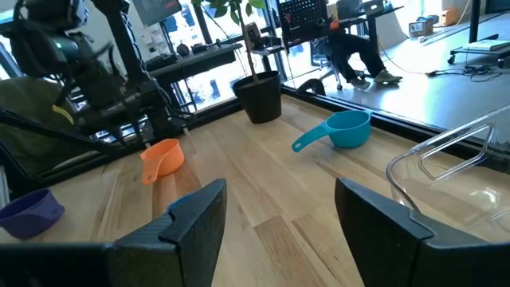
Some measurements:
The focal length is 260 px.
Side of the orange cup the gripper is on (as seen in the image): right
depth from camera, the orange cup vs the basket near (453, 171): farther
The orange cup, as compared with the basket near (453, 171), is found further to the left in the image.
